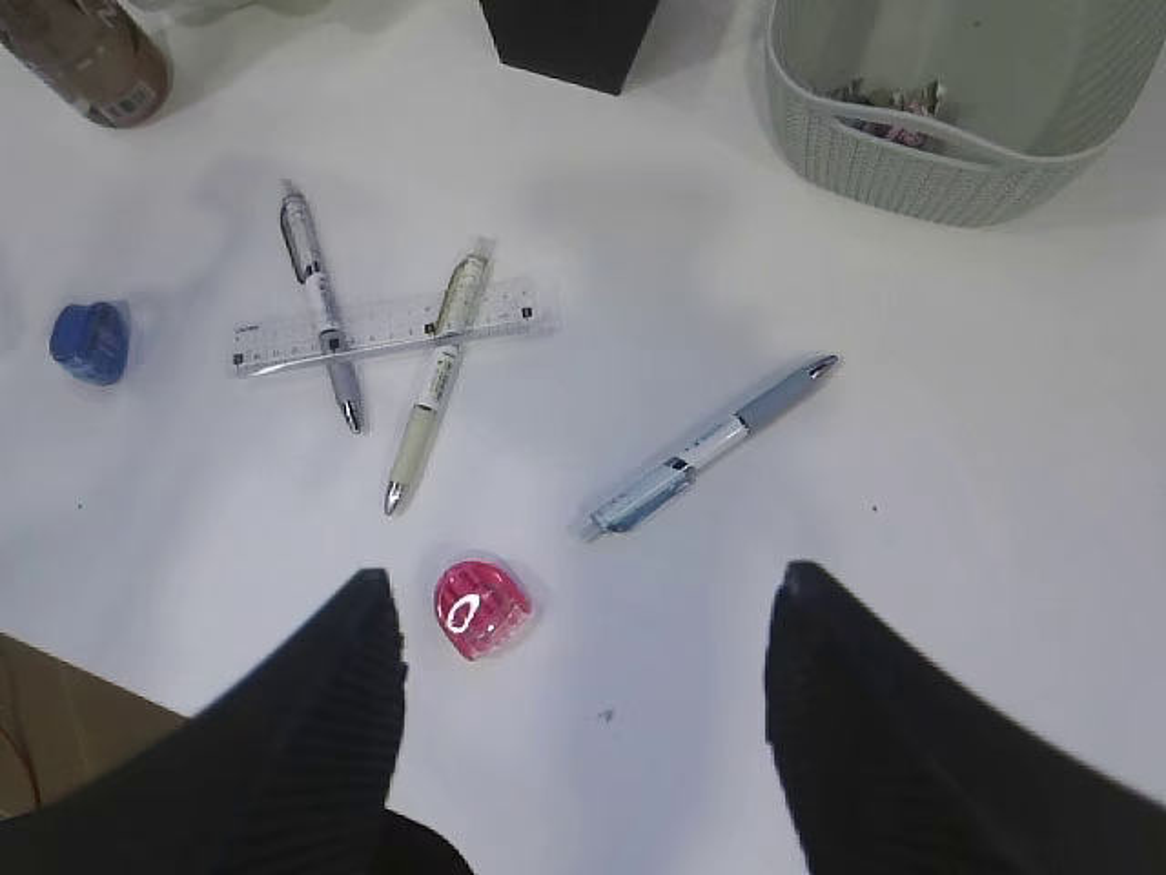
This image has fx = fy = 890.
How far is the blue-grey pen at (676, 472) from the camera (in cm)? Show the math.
Real size ≈ 14.5 cm
Opposite edges: (587, 539), (835, 355)
Apparent size = √((835 − 587)² + (539 − 355)²) = 309 px
Depth = focal length × real size / apparent size = 890 × 14.5 / 309 = 41.8 cm
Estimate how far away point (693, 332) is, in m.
0.442
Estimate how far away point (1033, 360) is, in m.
0.416
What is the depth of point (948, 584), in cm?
39.5
